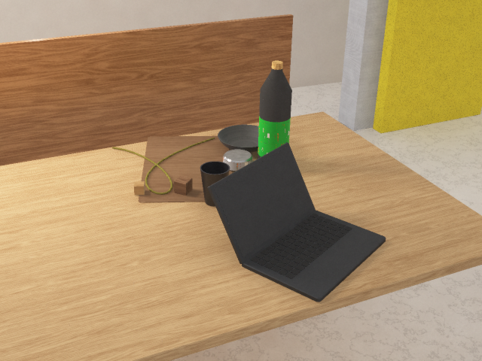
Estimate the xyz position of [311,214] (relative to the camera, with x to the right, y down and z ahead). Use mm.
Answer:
(176, 86, 1625)

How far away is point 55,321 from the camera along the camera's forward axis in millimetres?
1270

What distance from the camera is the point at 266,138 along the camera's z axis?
1.809 m

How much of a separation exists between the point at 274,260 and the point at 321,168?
0.513m

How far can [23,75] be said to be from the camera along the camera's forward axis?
2.039 metres

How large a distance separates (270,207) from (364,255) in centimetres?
24.2

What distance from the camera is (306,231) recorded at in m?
1.554

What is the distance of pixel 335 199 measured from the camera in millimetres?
1719

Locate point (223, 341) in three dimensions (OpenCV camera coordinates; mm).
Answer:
(-34, 311, 1256)

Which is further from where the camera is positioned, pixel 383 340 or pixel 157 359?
pixel 383 340

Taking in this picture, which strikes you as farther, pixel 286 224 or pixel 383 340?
pixel 383 340

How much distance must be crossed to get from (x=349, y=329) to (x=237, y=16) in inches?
100.74

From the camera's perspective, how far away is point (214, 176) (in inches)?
63.71

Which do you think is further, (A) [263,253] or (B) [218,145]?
(B) [218,145]

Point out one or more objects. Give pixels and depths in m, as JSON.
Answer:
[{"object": "bottle", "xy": [274, 110], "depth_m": 1.765}, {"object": "bowl", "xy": [240, 138], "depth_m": 2.035}]

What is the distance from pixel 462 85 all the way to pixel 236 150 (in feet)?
8.940

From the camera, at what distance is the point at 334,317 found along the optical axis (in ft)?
8.121

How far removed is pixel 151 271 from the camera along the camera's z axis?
1.423m
